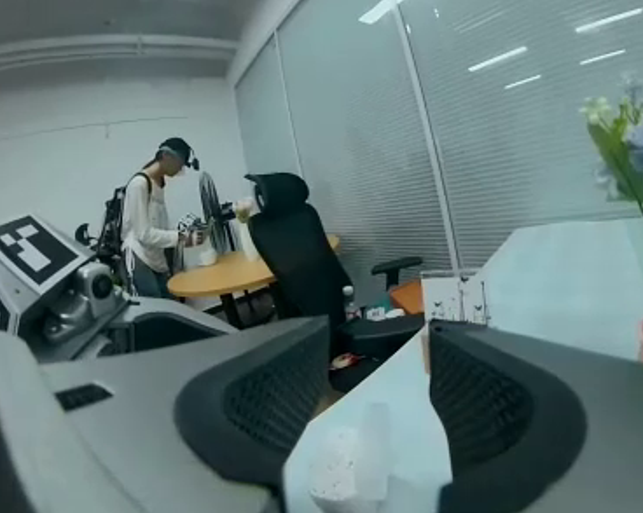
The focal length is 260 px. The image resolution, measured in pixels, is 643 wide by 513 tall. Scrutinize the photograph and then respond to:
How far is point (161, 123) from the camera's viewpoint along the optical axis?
236.1 cm

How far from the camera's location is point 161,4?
5.451 ft

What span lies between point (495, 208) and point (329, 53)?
128.5 centimetres

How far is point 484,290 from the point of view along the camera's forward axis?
29.7 cm

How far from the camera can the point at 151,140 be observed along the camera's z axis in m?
2.35

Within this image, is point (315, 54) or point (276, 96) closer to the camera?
point (315, 54)

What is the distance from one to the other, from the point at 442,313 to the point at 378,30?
131.5 centimetres

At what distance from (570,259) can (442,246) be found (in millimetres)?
654

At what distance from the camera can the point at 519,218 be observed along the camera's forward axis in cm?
77.9

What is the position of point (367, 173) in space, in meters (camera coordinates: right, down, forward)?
(0.240, -0.438, 1.332)

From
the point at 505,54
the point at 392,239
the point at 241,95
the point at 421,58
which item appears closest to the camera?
the point at 505,54

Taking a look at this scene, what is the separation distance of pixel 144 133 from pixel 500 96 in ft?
9.92

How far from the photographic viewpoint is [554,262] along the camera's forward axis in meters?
0.47

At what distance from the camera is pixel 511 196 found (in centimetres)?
77.7

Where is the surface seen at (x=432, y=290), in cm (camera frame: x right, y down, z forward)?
(14.9, 5.1, 34.4)

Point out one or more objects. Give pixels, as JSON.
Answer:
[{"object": "person", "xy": [154, 217]}]

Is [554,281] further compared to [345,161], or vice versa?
[345,161]

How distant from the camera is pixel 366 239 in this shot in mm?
1517
